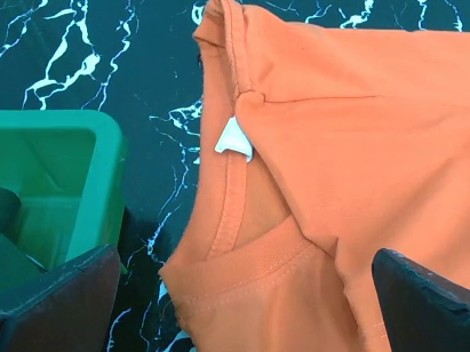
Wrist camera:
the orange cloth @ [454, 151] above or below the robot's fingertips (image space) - Above.
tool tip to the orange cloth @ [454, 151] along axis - 4.3 inches.
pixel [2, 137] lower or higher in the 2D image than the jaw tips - Higher.
